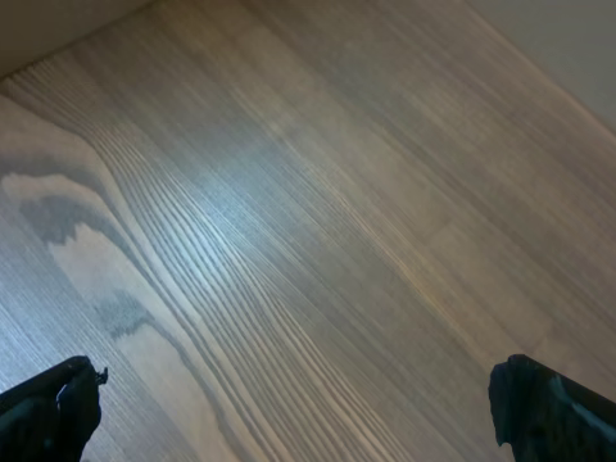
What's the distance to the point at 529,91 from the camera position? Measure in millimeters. 586 millimeters.
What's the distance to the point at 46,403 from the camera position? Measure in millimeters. 76 millimeters.
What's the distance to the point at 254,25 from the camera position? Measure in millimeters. 562 millimeters.
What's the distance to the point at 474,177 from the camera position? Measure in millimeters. 524 millimeters.
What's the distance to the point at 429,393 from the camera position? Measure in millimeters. 427 millimeters.
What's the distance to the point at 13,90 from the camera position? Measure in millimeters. 480 millimeters.
